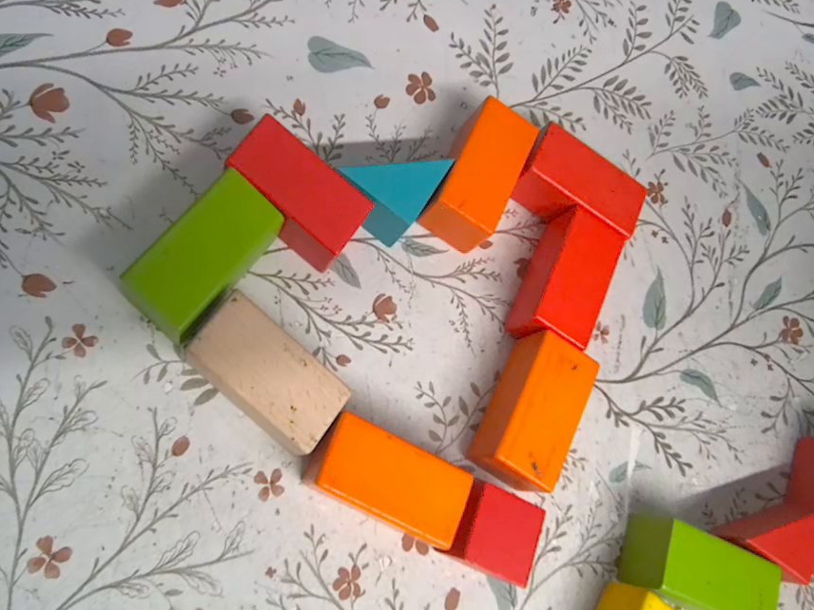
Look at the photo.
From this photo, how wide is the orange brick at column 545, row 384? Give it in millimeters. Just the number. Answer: 37
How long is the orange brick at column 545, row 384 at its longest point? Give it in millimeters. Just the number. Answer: 63
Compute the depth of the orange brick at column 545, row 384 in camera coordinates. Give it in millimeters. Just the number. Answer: 274
